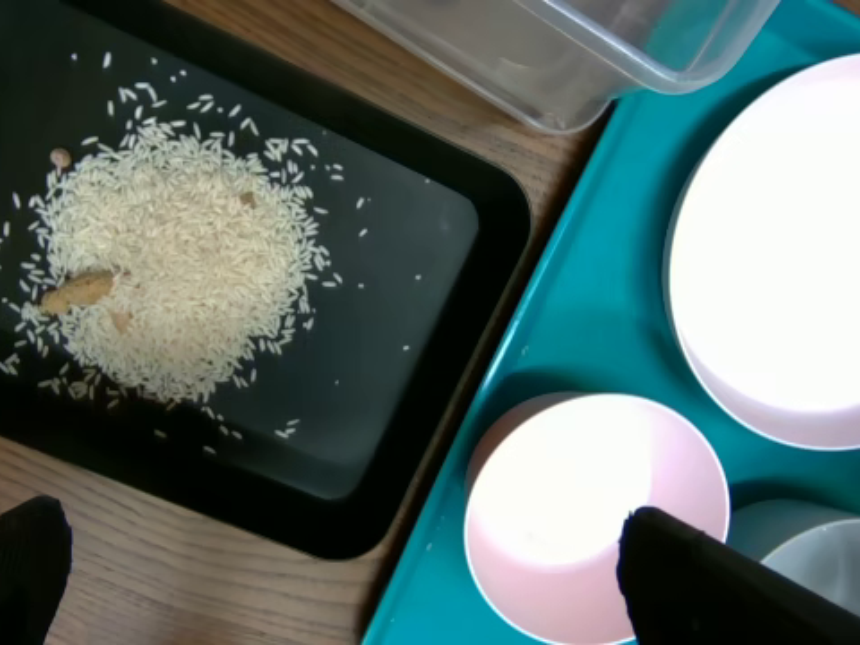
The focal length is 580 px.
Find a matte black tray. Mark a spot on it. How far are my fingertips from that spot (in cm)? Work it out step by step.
Where the fingertips would meet: at (341, 530), depth ≈ 9.5 cm
Matte black tray: at (364, 378), depth ≈ 28.7 cm
Ahead = object depth − fingertip depth = 28.7 − 9.5 = 19.2 cm
Right of the fingertips ≈ 0.9 cm
Down from the fingertips ≈ -0.7 cm
Total distance = √(ahead² + right² + down²) = √(19.2² + 0.9² + (-0.7)²) = 19.2 cm
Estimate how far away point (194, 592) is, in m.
0.300
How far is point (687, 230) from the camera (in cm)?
27.7
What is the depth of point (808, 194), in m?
0.282
